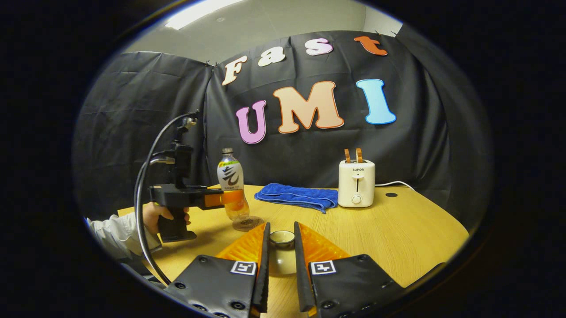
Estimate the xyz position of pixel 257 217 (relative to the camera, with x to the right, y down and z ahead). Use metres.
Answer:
(-0.085, 0.198, 0.410)

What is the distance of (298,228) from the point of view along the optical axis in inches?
5.19

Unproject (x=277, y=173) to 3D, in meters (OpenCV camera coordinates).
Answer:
(-0.039, 0.079, 0.851)

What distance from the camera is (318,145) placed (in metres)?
0.743

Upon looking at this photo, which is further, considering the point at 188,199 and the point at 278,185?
the point at 278,185

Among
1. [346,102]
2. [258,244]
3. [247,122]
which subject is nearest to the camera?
[258,244]

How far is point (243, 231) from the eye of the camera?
32.7 centimetres

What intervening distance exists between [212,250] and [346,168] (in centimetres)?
45.5

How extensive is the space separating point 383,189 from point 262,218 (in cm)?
55.6

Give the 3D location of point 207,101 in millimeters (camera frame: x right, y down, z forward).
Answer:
(-722, -642, 1083)

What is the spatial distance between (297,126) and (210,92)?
0.983 metres

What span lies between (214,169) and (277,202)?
2.409 feet

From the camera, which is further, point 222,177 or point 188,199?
point 222,177

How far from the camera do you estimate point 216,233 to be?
1.014 feet

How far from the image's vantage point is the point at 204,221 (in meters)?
0.374

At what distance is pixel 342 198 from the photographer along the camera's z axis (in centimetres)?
43.7

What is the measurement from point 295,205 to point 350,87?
2.482ft

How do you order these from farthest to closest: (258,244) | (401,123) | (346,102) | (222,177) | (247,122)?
(247,122)
(346,102)
(401,123)
(222,177)
(258,244)

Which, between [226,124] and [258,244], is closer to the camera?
[258,244]

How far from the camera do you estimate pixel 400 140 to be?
0.511 metres

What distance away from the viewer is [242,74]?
0.961 meters

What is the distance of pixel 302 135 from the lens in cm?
77.5

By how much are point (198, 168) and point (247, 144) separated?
501mm
